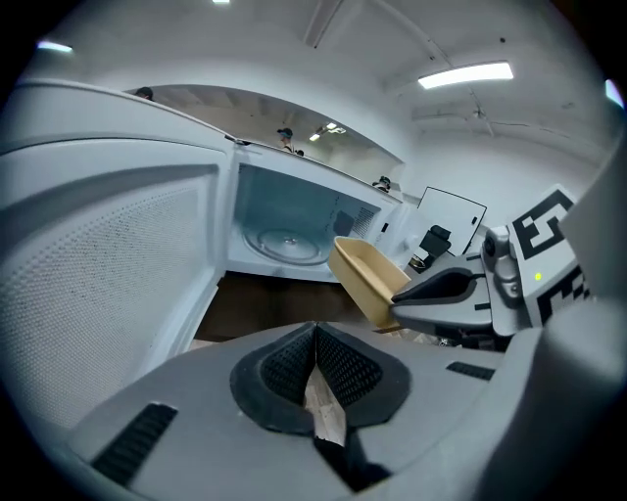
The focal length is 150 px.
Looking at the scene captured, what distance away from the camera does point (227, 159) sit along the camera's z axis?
16.5 cm

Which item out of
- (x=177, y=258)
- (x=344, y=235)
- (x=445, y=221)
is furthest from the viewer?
(x=445, y=221)

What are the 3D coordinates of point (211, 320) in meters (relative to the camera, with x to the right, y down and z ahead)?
(-0.171, 0.117, 0.202)

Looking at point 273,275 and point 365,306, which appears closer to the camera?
point 365,306

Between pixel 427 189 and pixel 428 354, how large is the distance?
135.31 inches

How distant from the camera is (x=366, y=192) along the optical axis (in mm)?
263

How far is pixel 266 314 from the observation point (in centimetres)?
25.5

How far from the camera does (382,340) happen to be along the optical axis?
7.5 centimetres

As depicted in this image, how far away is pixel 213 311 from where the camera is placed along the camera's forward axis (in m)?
0.215

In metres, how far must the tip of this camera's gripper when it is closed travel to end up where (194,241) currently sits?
0.177

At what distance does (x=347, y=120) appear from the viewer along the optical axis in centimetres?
218.5

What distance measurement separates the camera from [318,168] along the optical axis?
8.70 inches

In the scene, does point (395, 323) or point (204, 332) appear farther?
point (204, 332)

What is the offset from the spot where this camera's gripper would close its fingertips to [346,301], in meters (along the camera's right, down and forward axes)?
(0.069, 0.074, 0.237)

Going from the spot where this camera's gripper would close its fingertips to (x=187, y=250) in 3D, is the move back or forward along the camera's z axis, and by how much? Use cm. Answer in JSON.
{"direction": "forward", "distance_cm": 3.3}

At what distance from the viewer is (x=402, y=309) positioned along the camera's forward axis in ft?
0.436

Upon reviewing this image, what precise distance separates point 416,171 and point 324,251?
3622 mm

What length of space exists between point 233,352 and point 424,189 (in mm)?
3611

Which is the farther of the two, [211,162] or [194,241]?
[194,241]

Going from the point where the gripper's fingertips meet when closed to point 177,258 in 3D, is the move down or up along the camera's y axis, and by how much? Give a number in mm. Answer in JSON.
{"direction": "up", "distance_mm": 44}

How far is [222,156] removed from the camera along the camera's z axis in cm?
14.8

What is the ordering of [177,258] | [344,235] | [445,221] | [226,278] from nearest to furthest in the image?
[177,258], [226,278], [344,235], [445,221]

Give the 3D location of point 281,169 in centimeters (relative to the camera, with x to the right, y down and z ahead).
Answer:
(-5.1, -12.5, 21.0)

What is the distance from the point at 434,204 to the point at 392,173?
1.494 metres

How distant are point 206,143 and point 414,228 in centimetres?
39.2

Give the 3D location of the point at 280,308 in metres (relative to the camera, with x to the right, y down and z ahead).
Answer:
(-0.067, 0.115, 0.275)

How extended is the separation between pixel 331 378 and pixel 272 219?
481 mm
